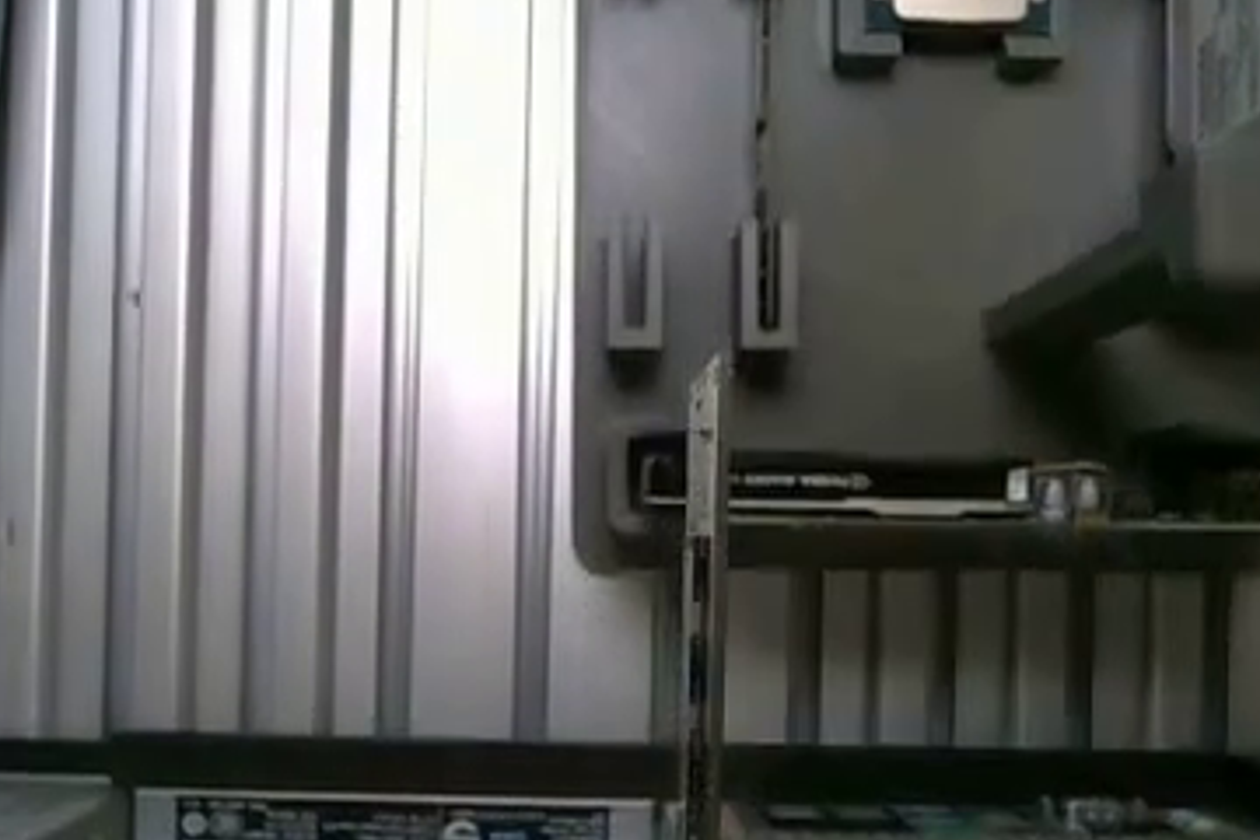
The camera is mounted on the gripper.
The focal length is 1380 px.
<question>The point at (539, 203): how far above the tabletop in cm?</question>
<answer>Its height is 0.0 centimetres.</answer>
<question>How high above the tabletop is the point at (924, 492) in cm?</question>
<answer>It's 8.1 centimetres up.</answer>
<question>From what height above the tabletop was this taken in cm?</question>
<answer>It's 39.8 centimetres up.</answer>
